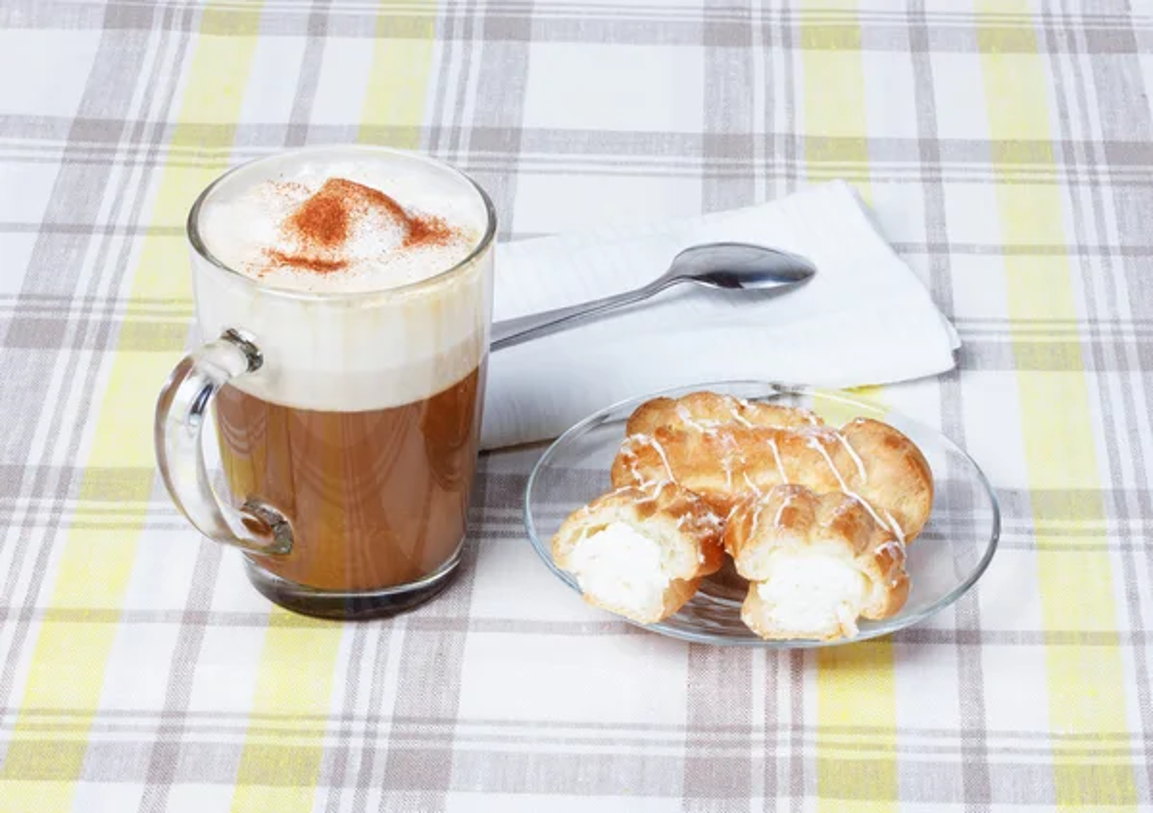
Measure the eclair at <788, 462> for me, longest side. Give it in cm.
8.5 cm
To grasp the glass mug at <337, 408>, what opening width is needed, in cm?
8.5 cm
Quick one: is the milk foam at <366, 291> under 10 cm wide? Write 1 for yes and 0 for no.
1
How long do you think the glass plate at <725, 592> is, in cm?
13.2 cm
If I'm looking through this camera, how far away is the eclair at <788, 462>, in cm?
72.1 cm
